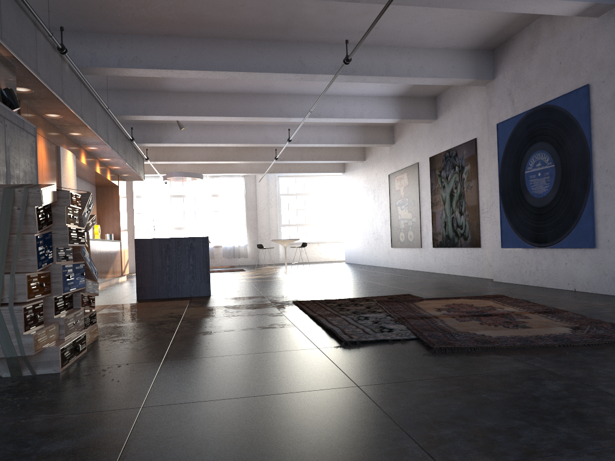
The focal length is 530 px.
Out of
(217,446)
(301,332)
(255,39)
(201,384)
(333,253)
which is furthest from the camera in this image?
(333,253)

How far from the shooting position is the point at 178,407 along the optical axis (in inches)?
102

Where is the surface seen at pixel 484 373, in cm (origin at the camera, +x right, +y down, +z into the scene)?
(88, 75, 303)

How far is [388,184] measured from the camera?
15.4 meters

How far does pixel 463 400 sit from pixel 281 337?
2181mm

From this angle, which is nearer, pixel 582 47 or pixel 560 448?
pixel 560 448

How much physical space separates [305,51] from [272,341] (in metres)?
5.64

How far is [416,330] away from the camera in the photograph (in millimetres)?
4345

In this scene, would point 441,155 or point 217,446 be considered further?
point 441,155

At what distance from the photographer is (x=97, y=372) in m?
3.42

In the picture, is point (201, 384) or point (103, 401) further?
point (201, 384)

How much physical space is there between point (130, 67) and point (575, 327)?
6.92 m

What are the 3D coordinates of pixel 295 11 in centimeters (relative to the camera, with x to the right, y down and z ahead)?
(-47, -316, 727)

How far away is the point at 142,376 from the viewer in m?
3.27

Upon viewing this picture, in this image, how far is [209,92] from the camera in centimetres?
1091

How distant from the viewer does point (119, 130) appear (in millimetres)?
11002

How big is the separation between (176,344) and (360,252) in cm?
1455

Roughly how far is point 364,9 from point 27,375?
6.11m

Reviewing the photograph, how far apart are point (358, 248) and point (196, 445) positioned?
1690 centimetres

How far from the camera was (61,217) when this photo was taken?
3.92m

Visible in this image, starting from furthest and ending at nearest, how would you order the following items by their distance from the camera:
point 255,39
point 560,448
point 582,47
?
point 255,39
point 582,47
point 560,448

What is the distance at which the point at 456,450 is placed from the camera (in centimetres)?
194

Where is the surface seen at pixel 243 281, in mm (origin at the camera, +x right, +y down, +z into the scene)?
(-1908, 875, 11720)
